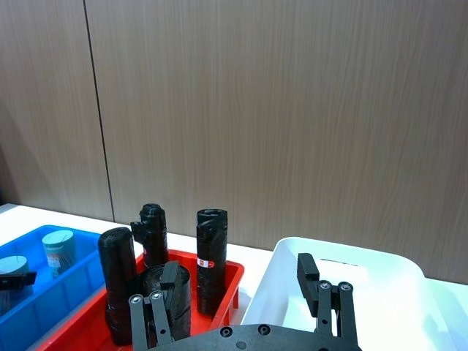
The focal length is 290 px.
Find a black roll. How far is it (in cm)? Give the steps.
Location: (212, 227)
Edge pixels: (212, 209), (212, 315)
Apparent size = 315 - 209 = 106 px
Real size ≈ 16.2 cm
Distance = focal length * real size / apparent size = 290 * 16.2 / 106 = 44.3 cm
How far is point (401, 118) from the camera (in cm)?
47.5
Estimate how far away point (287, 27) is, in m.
0.490
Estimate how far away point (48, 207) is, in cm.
79.7
